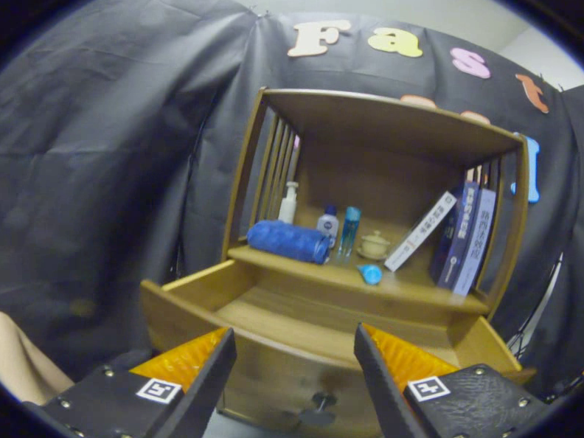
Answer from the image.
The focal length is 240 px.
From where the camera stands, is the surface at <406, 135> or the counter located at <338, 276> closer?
the counter located at <338, 276>

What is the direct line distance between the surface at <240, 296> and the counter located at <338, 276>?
about 21.5 centimetres

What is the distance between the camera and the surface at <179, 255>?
about 79.2 centimetres

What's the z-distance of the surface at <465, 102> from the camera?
about 65.4 centimetres

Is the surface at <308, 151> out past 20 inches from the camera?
yes

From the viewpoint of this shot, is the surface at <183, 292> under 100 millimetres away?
no

